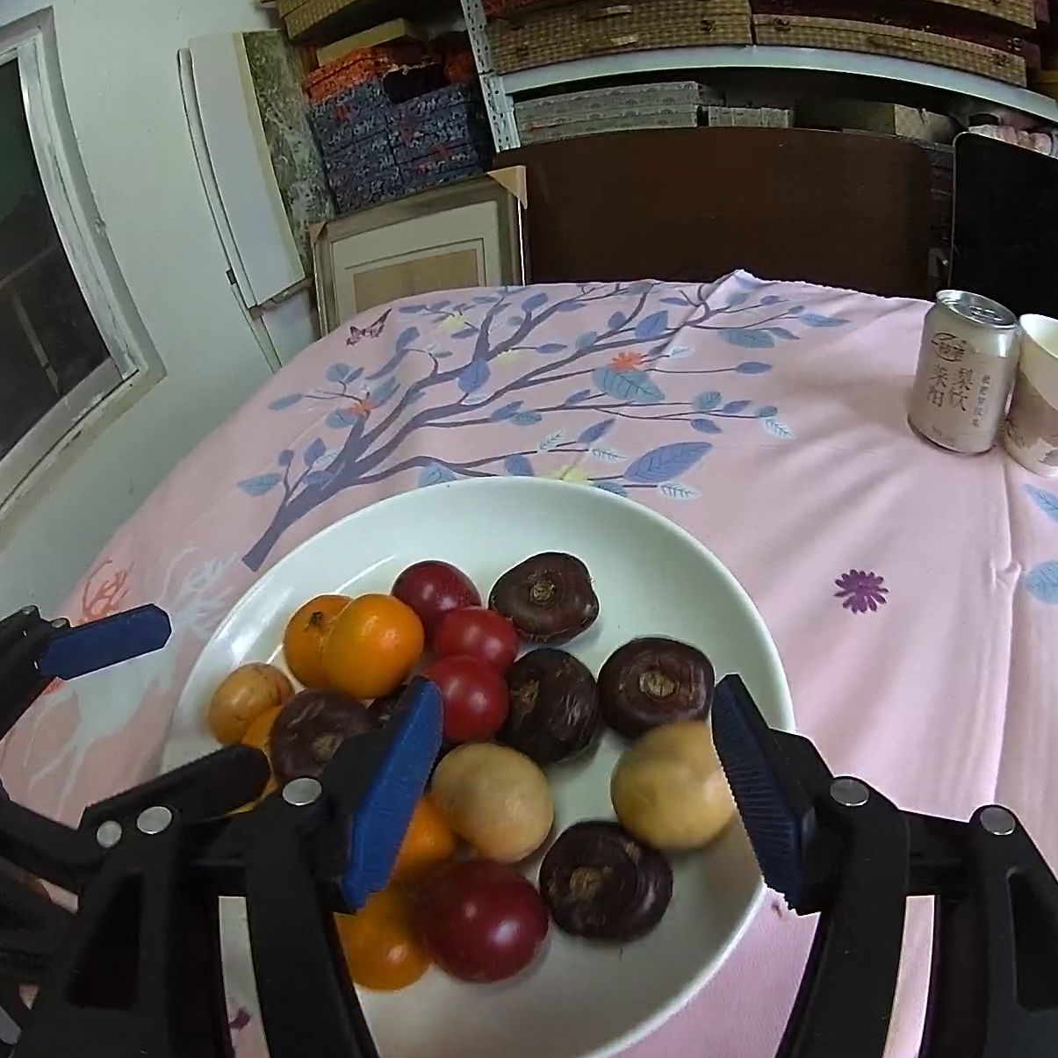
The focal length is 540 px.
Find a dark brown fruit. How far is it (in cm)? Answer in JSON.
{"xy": [656, 680], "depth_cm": 18.0}
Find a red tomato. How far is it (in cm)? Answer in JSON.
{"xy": [480, 918], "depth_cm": 12.0}
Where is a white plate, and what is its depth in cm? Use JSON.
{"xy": [583, 1002], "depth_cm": 11.6}
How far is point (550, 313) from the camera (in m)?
0.476
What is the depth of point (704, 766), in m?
0.143
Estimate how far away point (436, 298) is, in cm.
57.5
